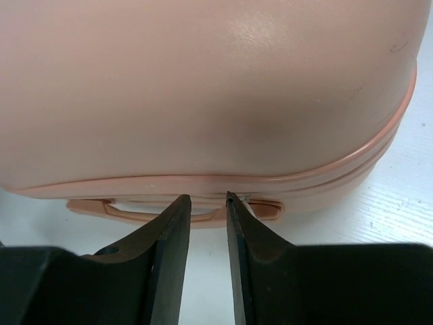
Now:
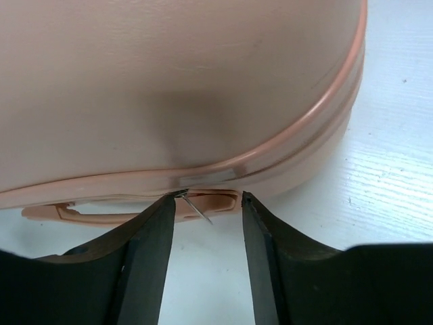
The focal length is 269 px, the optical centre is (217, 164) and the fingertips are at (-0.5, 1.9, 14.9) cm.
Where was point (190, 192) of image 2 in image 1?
[246, 199]
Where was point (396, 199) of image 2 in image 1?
[413, 226]
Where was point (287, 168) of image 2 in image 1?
[327, 189]
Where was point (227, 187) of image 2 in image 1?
[276, 198]
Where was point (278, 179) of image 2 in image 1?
[316, 197]
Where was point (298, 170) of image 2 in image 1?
[332, 193]
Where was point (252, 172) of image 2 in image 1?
[302, 188]
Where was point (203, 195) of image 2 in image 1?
[253, 204]
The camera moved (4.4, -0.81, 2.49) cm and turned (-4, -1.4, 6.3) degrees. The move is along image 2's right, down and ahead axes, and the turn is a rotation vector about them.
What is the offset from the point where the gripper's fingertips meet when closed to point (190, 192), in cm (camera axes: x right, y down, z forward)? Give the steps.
Match in image 1: (246, 199)
Lens distortion: small
With the camera's turn undone = (246, 199) rotated by (4, 1.4, -6.3) degrees = (255, 176)
Disparity in x = 255 − 190 = 65 px
Pixels from centre = 255 − 217 = 38 px
Depth = (focal length × move right − pixels from centre × move ahead) ÷ disparity = (269 × 4.4 − 38 × 2.49) ÷ 65 = (1183.6 − 94.62) ÷ 65 = 1088.98 ÷ 65 = 16.8 cm
Right of the camera = (x − centre x) × depth ÷ focal length = (190 − 217) × 16.8 ÷ 269 = -1.7 cm
Down from the camera = (y − centre y) × depth ÷ focal length = (192 − 164) × 16.8 ÷ 269 = 1.7 cm
From the fingertips = (right, down, depth) − fingertips = (-1.7, 1.7, 16.8) − (-0.5, 1.9, 14.9) = (-1.2, -0.2, 1.9) cm
If I closed now, would that point be between the fingertips? maybe
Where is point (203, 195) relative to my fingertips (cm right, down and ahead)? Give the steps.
Match in image 1: (253, 204)
Lens distortion: small
With the camera's turn undone = (253, 204) rotated by (4, 1.4, -6.3) degrees = (263, 181)
Disparity in x = 263 − 203 = 60 px
Pixels from centre = 263 − 217 = 46 px
Depth = (focal length × move right − pixels from centre × move ahead) ÷ disparity = (269 × 4.4 − 46 × 2.49) ÷ 60 = (1183.6 − 114.54) ÷ 60 = 1069.06 ÷ 60 = 17.8 cm
Right of the camera = (x − centre x) × depth ÷ focal length = (203 − 217) × 17.8 ÷ 269 = -0.9 cm
Down from the camera = (y − centre y) × depth ÷ focal length = (195 − 164) × 17.8 ÷ 269 = 2.1 cm
From the fingertips = (right, down, depth) − fingertips = (-0.9, 2.1, 17.8) − (-0.5, 1.9, 14.9) = (-0.4, 0.2, 2.9) cm
If I closed now, would that point be between the fingertips? no
